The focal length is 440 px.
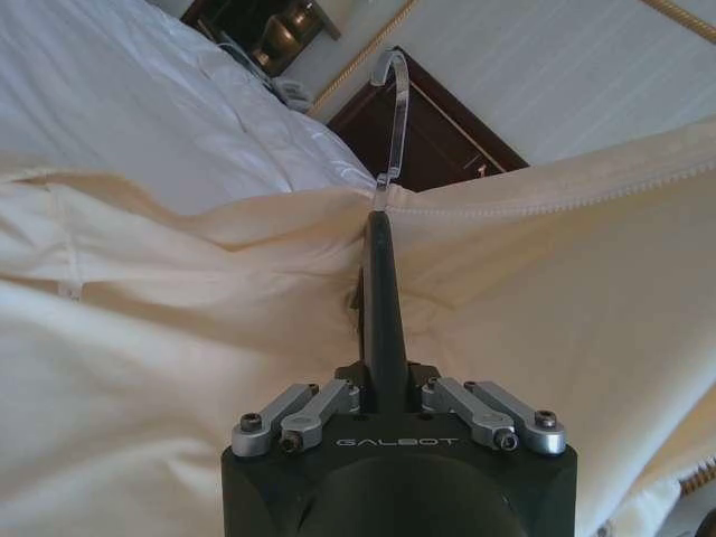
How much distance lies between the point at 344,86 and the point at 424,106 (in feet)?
1.813

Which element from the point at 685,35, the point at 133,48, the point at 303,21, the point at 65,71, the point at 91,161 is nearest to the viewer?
the point at 91,161

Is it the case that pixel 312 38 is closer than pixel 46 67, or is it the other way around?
pixel 46 67

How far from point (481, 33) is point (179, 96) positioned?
1.742m

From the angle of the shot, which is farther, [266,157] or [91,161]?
[266,157]

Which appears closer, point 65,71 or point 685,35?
point 65,71

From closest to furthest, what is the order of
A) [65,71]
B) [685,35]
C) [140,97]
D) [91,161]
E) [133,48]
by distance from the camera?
[91,161]
[65,71]
[140,97]
[133,48]
[685,35]

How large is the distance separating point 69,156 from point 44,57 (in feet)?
0.601

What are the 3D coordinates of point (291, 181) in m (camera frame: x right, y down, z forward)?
(-0.156, -0.212, 1.007)

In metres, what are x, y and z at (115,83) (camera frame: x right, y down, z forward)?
(-0.351, -0.275, 0.628)

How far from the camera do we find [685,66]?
1.681 metres

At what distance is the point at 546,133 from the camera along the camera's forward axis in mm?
1872

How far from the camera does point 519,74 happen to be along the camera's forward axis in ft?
6.474

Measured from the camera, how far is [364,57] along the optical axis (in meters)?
2.382

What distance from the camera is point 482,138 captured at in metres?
1.937

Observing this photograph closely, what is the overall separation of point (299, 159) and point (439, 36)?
1.545 m

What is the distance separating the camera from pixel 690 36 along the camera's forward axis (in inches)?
66.59

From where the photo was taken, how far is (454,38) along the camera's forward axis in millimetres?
2156

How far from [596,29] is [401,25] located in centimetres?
95.7

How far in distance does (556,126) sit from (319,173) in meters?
1.262

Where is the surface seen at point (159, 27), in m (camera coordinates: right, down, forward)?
(-0.570, -0.703, 1.242)

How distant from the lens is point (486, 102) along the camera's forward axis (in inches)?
79.56

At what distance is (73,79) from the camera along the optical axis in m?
0.536
